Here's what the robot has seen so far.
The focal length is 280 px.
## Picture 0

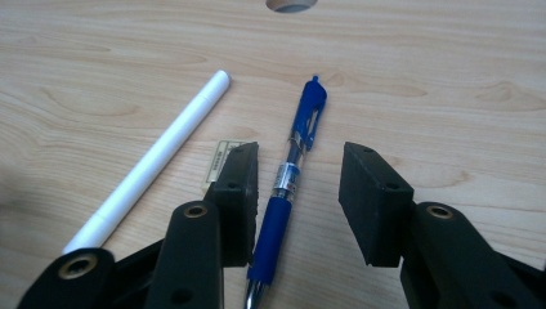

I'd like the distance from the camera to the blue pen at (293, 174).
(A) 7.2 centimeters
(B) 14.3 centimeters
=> B
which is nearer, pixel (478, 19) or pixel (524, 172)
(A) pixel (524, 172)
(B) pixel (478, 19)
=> A
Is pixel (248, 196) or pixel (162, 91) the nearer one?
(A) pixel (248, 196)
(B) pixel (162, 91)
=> A
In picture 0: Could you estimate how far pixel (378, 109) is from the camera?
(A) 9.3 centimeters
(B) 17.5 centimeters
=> B
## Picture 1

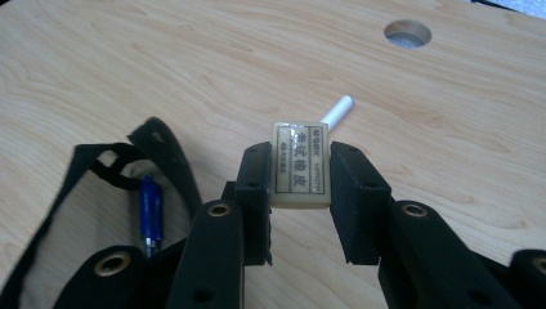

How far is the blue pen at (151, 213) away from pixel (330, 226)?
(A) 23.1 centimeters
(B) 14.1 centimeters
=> B
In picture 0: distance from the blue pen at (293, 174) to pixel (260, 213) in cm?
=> 2.6 centimeters
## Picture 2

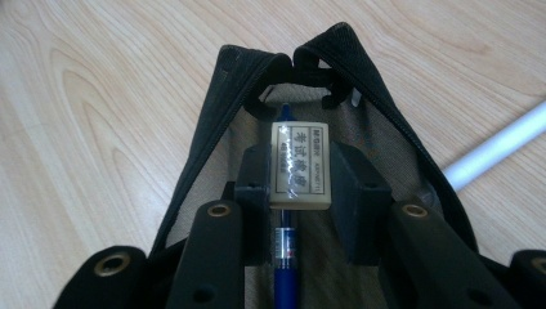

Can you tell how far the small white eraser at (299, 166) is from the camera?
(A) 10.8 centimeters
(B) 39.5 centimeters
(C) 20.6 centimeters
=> A
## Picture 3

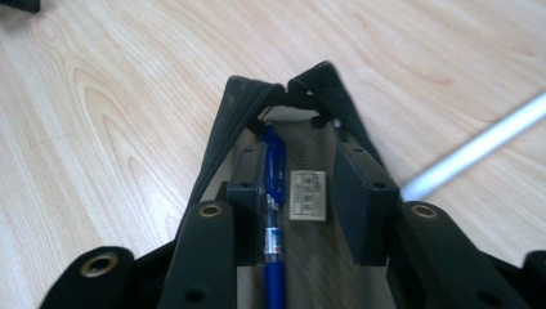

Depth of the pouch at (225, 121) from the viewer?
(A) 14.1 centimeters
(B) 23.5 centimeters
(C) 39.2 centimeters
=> A
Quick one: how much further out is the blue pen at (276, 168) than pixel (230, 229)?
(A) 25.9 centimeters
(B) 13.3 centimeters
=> B
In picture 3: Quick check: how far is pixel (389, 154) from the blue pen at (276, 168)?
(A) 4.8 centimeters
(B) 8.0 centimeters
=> B
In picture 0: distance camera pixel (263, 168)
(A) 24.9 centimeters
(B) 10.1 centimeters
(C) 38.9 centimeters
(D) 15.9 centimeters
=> D
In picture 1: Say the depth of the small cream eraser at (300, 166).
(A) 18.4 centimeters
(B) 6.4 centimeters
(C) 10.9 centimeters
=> C
